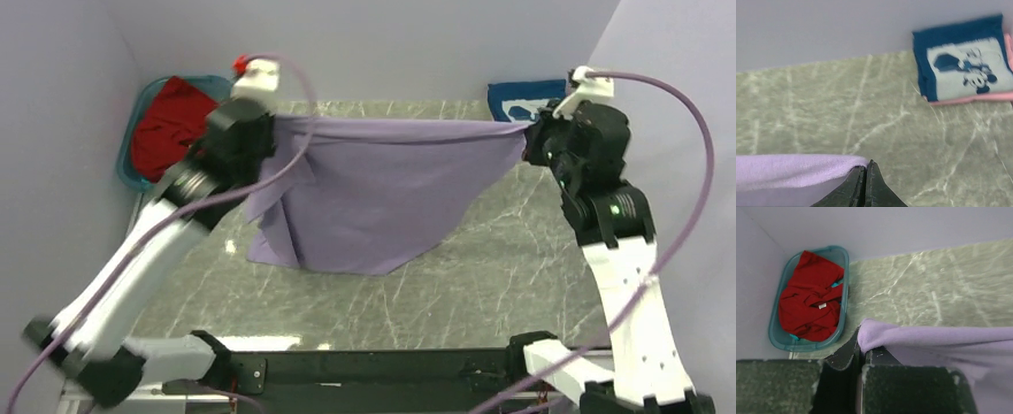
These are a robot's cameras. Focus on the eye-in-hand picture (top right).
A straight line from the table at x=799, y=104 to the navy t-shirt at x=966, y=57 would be 434 millimetres long.
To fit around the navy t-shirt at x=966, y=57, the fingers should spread 217 millimetres.
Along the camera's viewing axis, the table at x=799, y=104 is 622 millimetres out.
